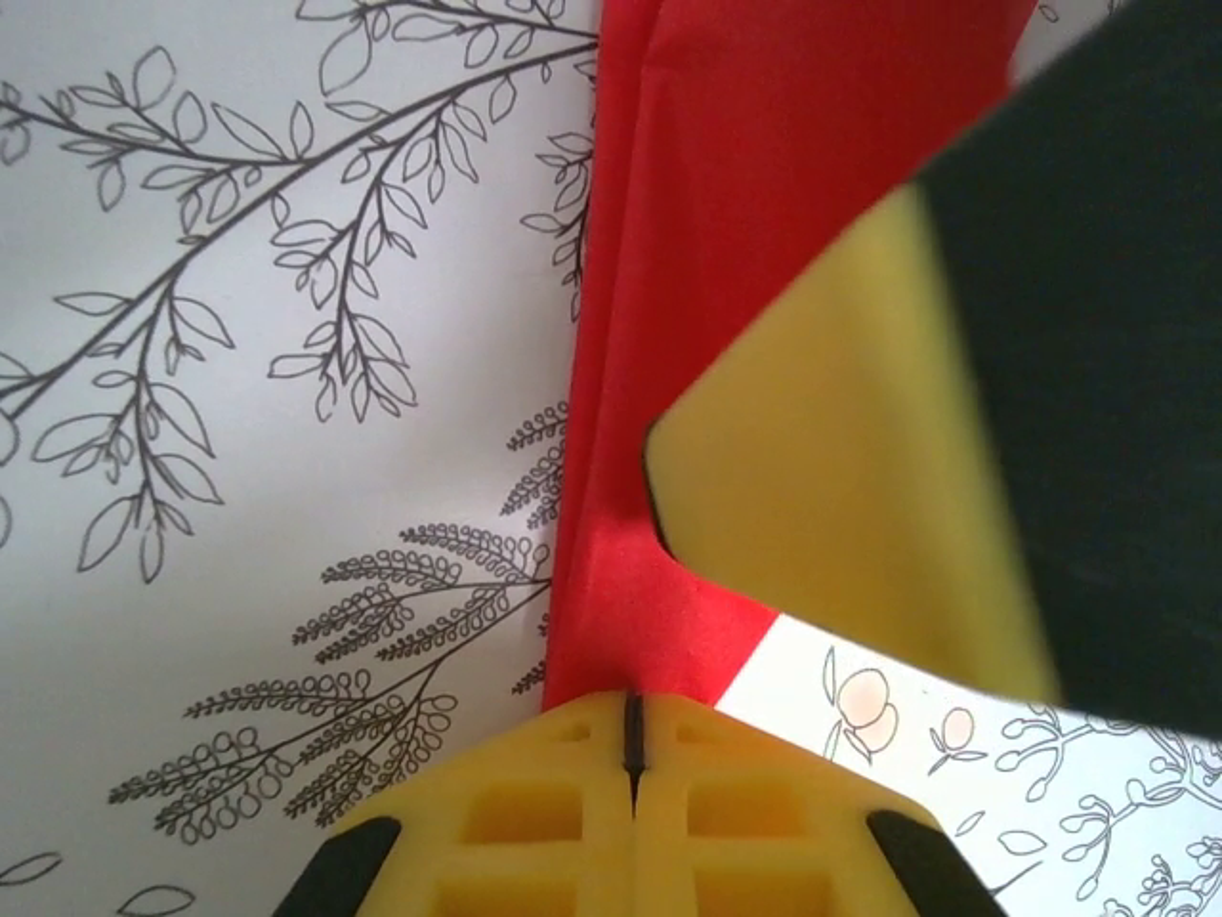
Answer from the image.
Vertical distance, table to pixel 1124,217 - 6 cm.
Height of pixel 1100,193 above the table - 6 cm.
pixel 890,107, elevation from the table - 0 cm.
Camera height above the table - 9 cm.
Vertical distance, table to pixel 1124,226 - 6 cm.
